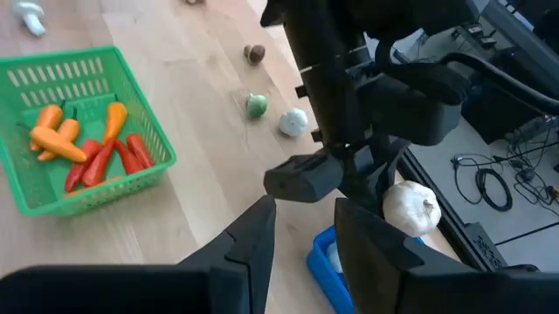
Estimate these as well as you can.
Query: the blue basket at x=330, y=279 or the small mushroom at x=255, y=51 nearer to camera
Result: The blue basket
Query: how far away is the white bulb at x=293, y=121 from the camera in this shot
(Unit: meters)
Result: About 0.364 meters
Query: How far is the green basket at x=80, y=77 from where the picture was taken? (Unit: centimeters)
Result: About 28.8 centimeters
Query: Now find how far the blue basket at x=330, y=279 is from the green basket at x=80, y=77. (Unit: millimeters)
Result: About 321 millimeters
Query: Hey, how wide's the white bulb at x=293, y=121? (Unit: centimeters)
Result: About 3.5 centimeters
